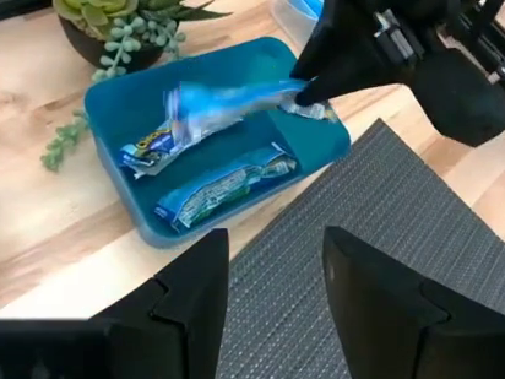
would 300 mm of forward travel leave the gripper short of the shiny bright-blue bar at pixel 217,104
no

to point at the shiny bright-blue bar at pixel 217,104 how must the gripper move in left right and up down
Answer in millimetres.
28 mm left and 10 mm up in the gripper's own frame.

